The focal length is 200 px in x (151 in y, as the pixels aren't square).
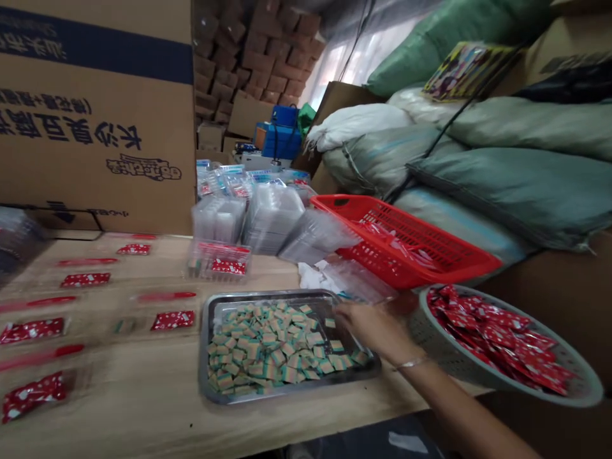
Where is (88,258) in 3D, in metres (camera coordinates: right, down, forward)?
(-0.488, 0.089, 0.353)

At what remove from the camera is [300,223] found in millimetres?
534

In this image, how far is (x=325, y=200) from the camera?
2.414 feet

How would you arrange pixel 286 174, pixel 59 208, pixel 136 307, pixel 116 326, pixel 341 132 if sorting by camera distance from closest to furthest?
pixel 116 326 < pixel 136 307 < pixel 59 208 < pixel 286 174 < pixel 341 132

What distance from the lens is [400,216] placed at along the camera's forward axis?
0.843 metres

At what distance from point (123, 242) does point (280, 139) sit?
144.4 cm

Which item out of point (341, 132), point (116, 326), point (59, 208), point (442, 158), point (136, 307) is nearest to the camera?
point (116, 326)

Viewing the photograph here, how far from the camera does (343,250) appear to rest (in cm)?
66.0

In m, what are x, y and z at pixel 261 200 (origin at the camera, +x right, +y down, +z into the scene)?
(-0.103, -0.089, 0.460)

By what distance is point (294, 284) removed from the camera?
1.817ft

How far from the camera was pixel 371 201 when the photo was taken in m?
0.871

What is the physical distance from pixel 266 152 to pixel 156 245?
1405 millimetres

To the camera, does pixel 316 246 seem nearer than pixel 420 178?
Yes

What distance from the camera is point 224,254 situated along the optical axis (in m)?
0.446

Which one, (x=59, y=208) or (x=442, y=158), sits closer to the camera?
(x=59, y=208)

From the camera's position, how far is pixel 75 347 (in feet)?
0.739

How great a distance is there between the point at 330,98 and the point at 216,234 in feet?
4.153

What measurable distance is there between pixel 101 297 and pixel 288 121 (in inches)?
68.01

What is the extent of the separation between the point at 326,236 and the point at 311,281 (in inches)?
6.10

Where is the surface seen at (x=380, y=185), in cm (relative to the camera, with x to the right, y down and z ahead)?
(28.6, -23.5, 92.1)

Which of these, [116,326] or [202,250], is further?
[202,250]

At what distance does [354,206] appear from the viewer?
870mm

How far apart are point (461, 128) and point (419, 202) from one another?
0.329 m
